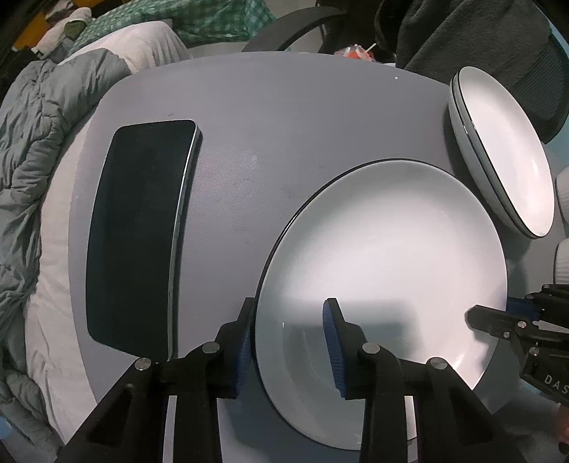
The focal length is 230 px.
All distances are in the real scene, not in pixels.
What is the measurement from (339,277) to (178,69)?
19.8 centimetres

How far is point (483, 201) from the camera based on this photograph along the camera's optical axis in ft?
0.45

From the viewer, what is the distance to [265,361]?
0.333 ft

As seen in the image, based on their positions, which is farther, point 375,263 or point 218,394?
point 375,263

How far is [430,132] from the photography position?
0.14 m

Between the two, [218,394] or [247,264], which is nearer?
[218,394]

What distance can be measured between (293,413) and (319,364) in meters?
0.03

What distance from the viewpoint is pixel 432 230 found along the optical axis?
0.403ft

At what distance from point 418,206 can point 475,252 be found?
2.25 inches

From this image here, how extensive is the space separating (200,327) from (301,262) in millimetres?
68

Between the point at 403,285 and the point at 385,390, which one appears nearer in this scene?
the point at 385,390

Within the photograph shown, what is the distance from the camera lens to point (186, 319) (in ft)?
0.38

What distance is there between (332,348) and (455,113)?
0.581 ft

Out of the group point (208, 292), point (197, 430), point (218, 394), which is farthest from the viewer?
point (208, 292)

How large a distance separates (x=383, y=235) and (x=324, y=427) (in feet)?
0.38

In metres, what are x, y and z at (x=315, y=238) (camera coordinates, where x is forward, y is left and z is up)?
(0.115, -0.015, -0.003)

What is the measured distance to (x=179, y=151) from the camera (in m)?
0.13

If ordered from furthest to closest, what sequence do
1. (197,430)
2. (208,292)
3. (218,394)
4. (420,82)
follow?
(420,82)
(208,292)
(218,394)
(197,430)

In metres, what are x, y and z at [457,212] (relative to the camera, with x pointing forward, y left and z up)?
(0.115, -0.107, 0.014)

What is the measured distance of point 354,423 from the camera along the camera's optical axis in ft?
0.32

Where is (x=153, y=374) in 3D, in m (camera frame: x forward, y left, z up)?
(0.060, 0.046, -0.048)

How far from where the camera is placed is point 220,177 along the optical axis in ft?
0.43

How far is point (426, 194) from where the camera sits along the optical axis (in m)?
0.12
